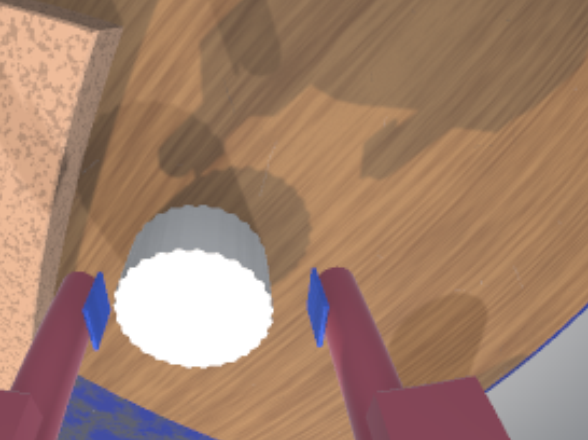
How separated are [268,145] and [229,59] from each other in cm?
3.2

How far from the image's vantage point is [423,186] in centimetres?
15.1

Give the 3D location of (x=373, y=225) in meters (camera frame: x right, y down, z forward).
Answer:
(0.032, 0.002, 0.157)

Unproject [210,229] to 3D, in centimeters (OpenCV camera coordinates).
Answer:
(-2.8, 0.3, 13.0)

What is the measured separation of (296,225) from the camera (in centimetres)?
15.2

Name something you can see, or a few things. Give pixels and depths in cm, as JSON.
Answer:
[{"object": "cap", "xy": [194, 287], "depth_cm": 12.3}]

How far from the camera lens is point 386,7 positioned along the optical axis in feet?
0.384

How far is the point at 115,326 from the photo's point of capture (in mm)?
165

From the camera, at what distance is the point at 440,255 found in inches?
6.67

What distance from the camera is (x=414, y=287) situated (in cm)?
17.6

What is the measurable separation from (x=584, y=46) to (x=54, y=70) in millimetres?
196

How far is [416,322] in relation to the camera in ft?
0.617

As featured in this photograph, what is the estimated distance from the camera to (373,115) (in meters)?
0.135
